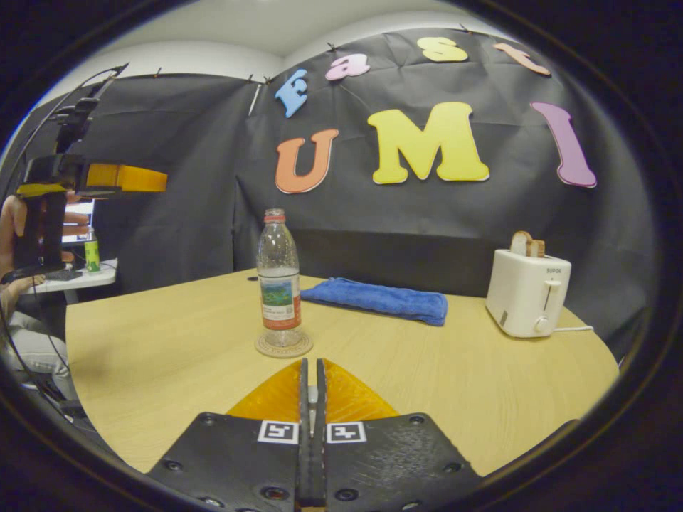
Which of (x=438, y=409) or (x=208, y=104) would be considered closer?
(x=438, y=409)

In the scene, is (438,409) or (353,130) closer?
(438,409)

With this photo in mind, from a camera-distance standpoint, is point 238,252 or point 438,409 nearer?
point 438,409

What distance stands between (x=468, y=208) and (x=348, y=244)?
1.246 feet

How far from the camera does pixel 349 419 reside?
0.237 ft

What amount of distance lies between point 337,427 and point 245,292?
58.5cm

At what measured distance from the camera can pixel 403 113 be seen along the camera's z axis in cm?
57.4

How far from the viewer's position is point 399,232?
62.0 centimetres

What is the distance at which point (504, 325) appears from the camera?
0.320m

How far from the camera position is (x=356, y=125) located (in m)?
0.682

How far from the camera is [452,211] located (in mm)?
538

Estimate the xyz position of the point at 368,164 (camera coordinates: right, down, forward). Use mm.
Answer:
(93, -326, 664)

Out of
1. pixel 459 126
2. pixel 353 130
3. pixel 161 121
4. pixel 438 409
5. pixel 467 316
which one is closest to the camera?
pixel 438 409

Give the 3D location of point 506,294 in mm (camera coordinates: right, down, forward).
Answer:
(317, 77, 344)

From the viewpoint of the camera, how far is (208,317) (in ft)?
1.270

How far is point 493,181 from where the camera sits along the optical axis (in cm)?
45.6

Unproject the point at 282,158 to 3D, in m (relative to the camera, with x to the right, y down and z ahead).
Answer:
(-0.235, -0.470, 0.855)

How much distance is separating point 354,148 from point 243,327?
0.682 metres

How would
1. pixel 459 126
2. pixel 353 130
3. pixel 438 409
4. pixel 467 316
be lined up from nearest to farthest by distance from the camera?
pixel 438 409
pixel 467 316
pixel 459 126
pixel 353 130

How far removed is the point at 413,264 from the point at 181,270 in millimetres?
960

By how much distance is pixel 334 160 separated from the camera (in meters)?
0.726

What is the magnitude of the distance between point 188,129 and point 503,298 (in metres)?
1.471

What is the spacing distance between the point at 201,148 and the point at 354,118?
74.8cm
